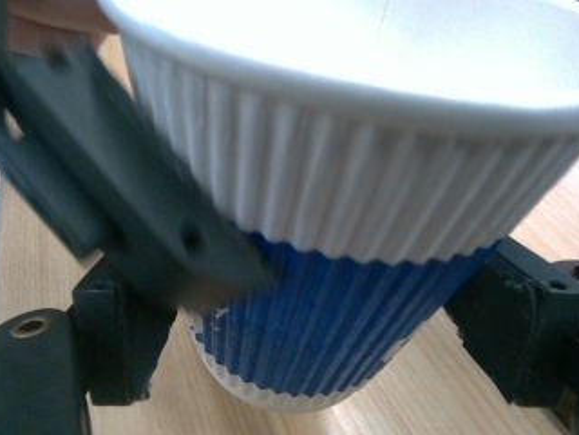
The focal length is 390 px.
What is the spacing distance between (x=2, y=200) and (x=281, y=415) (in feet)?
0.569

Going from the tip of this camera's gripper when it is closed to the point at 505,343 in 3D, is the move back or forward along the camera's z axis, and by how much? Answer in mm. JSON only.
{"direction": "back", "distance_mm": 37}

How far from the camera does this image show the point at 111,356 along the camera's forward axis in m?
0.065

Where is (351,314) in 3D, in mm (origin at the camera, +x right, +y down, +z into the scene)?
(10, 15, 61)

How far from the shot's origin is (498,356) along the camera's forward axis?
0.254 feet

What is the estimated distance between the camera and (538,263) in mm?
77

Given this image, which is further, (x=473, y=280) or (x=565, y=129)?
(x=473, y=280)

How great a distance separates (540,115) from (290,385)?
2.46 inches

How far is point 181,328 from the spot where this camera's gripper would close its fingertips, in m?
0.076

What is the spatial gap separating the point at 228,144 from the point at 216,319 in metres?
0.040

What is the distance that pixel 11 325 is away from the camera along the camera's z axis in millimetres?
59

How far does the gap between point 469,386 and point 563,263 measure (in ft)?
0.303

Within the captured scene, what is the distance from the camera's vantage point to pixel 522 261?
0.254ft

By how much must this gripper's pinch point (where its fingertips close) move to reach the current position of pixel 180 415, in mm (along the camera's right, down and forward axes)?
(-42, 62, 21)

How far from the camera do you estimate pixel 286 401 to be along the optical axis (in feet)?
0.269

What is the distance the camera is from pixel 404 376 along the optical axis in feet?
0.516

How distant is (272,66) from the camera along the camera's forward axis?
0.037m

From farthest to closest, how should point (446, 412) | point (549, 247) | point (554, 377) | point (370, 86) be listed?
point (549, 247) > point (446, 412) > point (554, 377) > point (370, 86)

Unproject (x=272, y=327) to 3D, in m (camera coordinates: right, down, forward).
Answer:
(-0.003, 0.018, 0.066)

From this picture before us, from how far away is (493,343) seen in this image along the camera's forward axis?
3.12 inches

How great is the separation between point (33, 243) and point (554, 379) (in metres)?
0.198

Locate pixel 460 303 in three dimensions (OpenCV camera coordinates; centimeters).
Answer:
(3.7, 1.9, 8.8)

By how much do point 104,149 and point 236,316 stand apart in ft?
0.116

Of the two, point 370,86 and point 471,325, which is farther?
point 471,325

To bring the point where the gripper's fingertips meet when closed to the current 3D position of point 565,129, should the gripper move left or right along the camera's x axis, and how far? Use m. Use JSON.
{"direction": "right", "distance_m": 0.023}

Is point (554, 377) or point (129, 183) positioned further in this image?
point (554, 377)

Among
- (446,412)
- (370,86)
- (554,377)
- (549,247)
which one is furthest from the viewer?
(549,247)
